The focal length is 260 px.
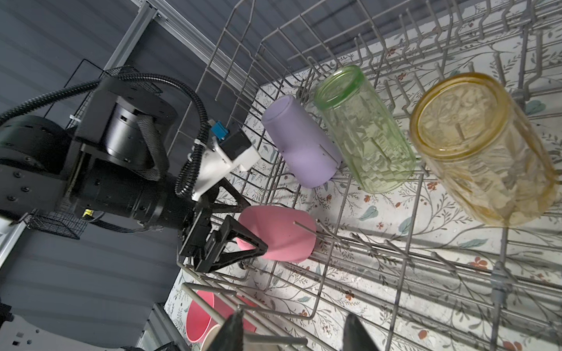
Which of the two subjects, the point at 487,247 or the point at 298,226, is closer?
the point at 487,247

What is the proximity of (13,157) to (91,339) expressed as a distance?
27.82 inches

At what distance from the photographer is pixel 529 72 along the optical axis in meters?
0.305

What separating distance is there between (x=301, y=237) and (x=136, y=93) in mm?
259

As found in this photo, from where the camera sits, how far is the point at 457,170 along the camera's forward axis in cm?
17.5

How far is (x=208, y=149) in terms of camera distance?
0.985ft

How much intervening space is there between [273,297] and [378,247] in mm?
223

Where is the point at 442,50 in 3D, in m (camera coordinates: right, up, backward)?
(0.257, 0.185, -0.405)

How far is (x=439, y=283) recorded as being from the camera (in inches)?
11.36

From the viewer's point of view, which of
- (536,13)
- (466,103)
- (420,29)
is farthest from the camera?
(420,29)

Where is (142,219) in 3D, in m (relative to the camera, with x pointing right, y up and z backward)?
(-0.146, -0.044, -0.285)

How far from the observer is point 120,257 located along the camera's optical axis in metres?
0.755

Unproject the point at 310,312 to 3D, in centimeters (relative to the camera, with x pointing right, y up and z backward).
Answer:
(4.6, -19.6, -39.7)

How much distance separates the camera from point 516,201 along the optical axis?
20.2 centimetres

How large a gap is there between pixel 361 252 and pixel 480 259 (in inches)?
5.72

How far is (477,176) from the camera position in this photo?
177mm

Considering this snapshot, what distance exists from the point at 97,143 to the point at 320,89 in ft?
0.764

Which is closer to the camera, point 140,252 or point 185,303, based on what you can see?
point 185,303

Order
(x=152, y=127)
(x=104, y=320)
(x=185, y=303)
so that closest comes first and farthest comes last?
(x=152, y=127), (x=185, y=303), (x=104, y=320)

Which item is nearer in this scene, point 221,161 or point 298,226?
point 221,161

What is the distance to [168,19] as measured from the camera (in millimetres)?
791

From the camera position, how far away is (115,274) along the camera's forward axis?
0.750 metres

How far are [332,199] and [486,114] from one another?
31.2cm
